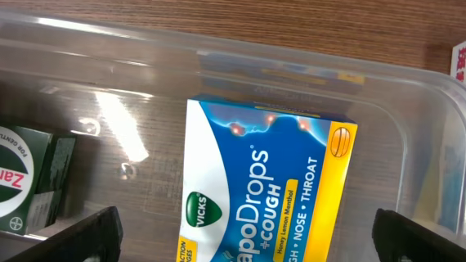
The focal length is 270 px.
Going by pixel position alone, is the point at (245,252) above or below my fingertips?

below

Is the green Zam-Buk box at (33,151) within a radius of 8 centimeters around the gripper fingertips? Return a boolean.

false

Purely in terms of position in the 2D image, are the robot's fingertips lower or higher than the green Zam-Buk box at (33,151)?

lower

